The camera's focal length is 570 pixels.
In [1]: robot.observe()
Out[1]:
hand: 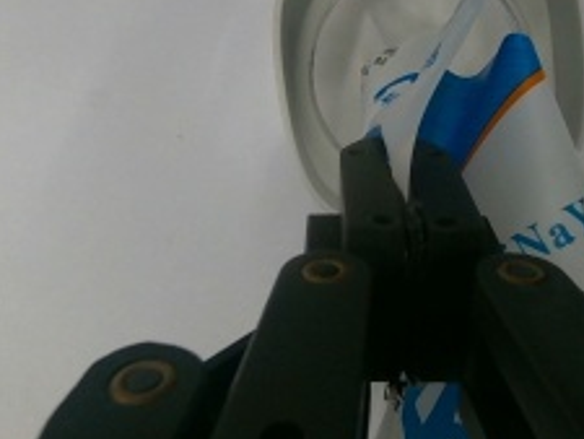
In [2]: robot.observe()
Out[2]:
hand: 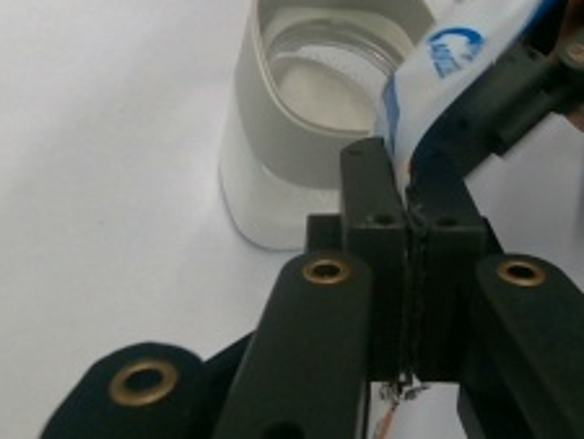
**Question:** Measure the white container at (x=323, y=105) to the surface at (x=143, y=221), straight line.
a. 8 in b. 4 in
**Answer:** b. 4 in

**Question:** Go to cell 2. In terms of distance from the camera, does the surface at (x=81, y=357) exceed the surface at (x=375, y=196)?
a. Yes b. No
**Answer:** a. Yes

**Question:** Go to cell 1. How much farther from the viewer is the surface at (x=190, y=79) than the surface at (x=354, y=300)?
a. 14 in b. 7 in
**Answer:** b. 7 in

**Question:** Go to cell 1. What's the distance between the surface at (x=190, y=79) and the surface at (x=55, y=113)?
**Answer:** 2 in

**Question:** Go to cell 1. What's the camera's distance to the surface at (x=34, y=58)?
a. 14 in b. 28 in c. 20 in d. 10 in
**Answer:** d. 10 in

